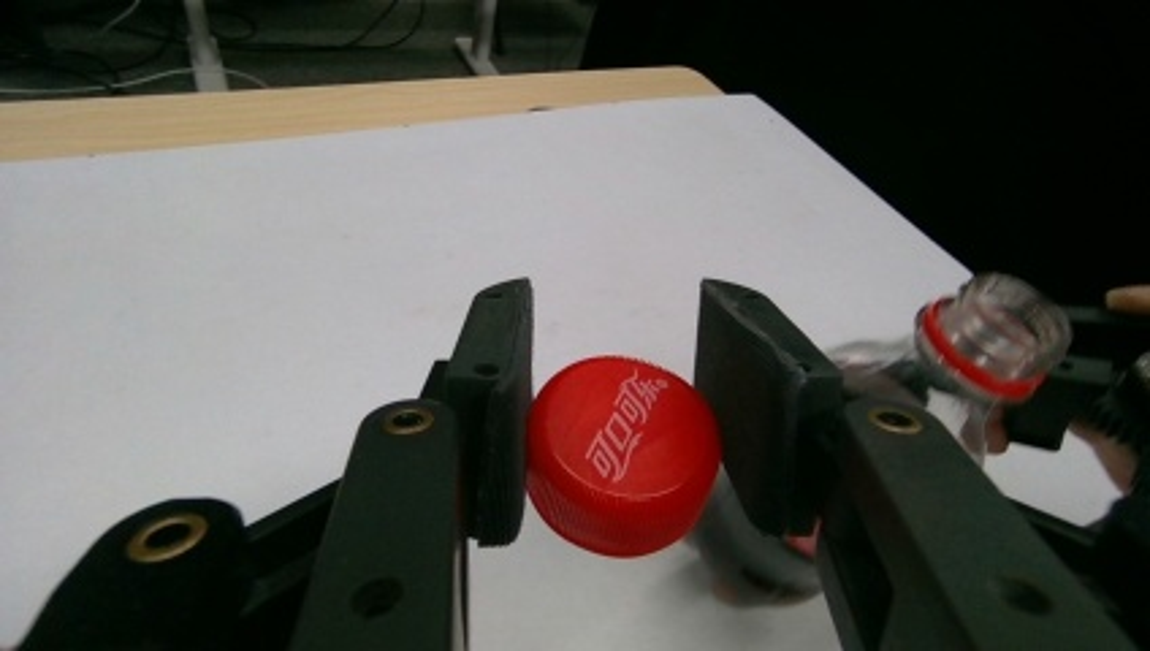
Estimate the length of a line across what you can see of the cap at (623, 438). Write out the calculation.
True size ≈ 3.2 cm
Endpoints: (623, 356), (623, 557)
Size in the image = 557 − 356 = 201 px
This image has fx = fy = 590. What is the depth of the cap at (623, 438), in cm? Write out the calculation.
Depth = focal length × true size ÷ size in the image = 590 × 3.2 ÷ 201 = 9.4 cm
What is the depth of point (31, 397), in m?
0.250
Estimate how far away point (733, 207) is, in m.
0.477
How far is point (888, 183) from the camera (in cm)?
87.2
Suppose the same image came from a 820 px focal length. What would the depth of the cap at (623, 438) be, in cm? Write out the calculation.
Depth = focal length × true size ÷ size in the image = 820 × 3.2 ÷ 201 = 13.1 cm
